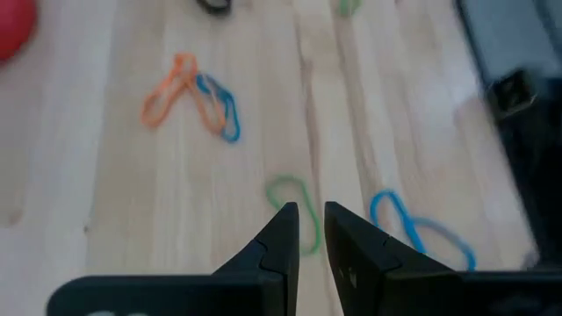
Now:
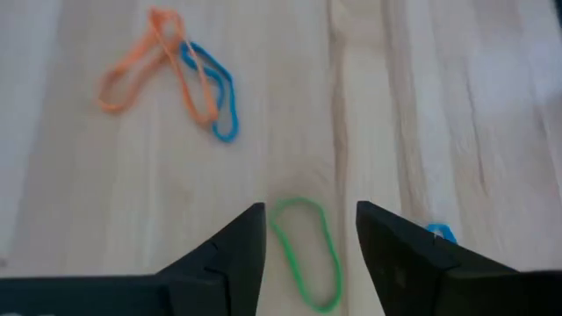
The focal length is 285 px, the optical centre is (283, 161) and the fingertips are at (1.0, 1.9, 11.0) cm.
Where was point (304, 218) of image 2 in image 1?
[291, 190]
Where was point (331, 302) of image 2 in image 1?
[314, 248]
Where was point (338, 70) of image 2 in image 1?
[308, 88]
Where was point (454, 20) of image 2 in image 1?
[390, 48]
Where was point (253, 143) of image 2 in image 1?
[251, 142]
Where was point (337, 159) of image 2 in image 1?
[312, 149]
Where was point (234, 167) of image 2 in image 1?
[239, 159]
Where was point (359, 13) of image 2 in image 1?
[320, 47]
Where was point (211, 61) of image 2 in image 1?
[218, 87]
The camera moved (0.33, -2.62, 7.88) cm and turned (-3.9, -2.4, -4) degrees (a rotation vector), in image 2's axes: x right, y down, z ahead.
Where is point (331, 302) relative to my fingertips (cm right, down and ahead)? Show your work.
In image 1: (314, 248)
Lens distortion: small
With the camera's turn undone = (314, 248) rotated by (3.9, 2.4, 4) degrees = (320, 230)
Disparity in y = 230 - 302 = -72 px
Pixels from centre = 230 - 161 = 69 px
Depth = (focal length · move down - pixels from centre · move ahead) / disparity = (285 · (-2.62) - 69 · 7.88) / (-72) = (-746.7 - 543.72) / (-72) = -1290.42 / (-72) = 17.9 cm
Right of the camera = (x - centre x) · depth / focal length = (331 - 283) · 17.9 / 285 = 3.0 cm
Down from the camera = (y - centre y) · depth / focal length = (302 - 161) · 17.9 / 285 = 8.9 cm
Offset = (right, down, depth) - fingertips = (3.0, 8.9, 17.9) - (1.0, 1.9, 11.0) = (2.0, 7.0, 6.9) cm
Would closing now pinch that exact spot? no
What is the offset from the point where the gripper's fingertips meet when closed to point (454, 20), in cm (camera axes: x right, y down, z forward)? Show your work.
In image 1: (390, 48)
Lens distortion: small
With the camera's turn undone = (390, 48) rotated by (3.9, 2.4, 4) degrees = (416, 31)
Disparity in x = 416 - 454 = -38 px
Pixels from centre = 416 - 283 = 133 px
Depth = (focal length · move right - pixels from centre · move ahead) / disparity = (285 · 0.33 - 133 · 7.88) / (-38) = (94.05 - 1048.04) / (-38) = -953.99 / (-38) = 25.1 cm
Right of the camera ≈ 15.2 cm
Down from the camera ≈ -12.6 cm
Offset = (right, down, depth) - fingertips = (15.2, -12.6, 25.1) - (1.0, 1.9, 11.0) = (14.2, -14.5, 14.1) cm
Would closing now pinch that exact spot? no
